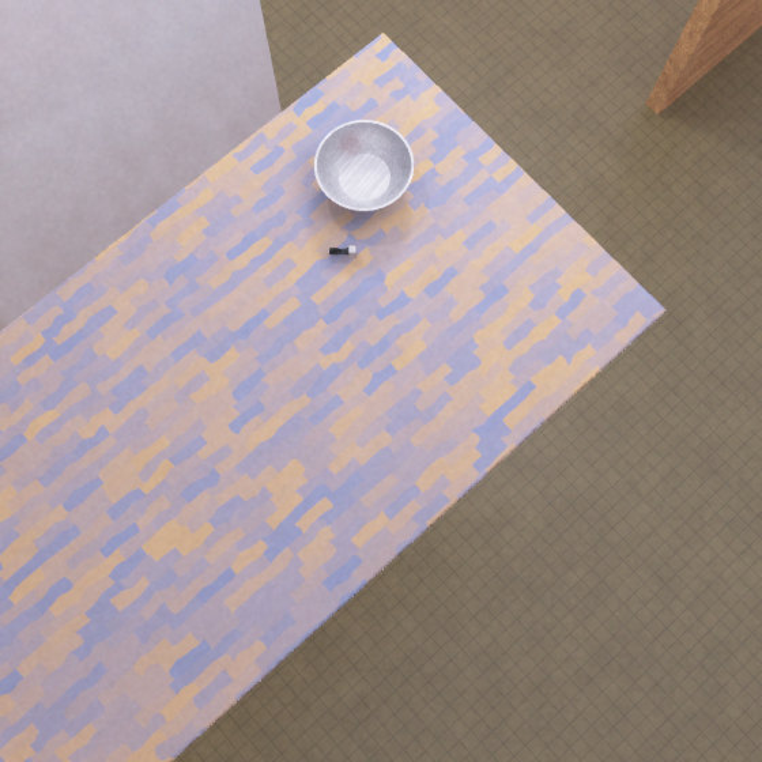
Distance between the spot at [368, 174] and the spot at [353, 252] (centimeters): 10.9
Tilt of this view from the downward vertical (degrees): 14
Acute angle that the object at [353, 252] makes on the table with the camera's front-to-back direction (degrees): 90
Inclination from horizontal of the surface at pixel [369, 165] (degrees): 0
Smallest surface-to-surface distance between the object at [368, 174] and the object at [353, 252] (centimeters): 3.9
